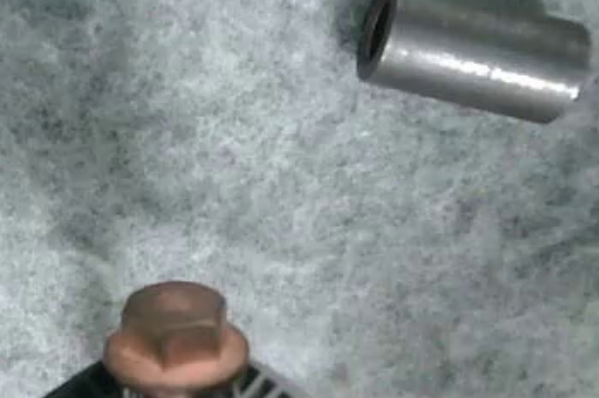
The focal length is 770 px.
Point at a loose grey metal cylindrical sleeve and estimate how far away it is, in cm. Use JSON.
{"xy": [472, 48], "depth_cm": 12.6}
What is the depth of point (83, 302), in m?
0.152
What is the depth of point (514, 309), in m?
0.157
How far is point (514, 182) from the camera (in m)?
0.148
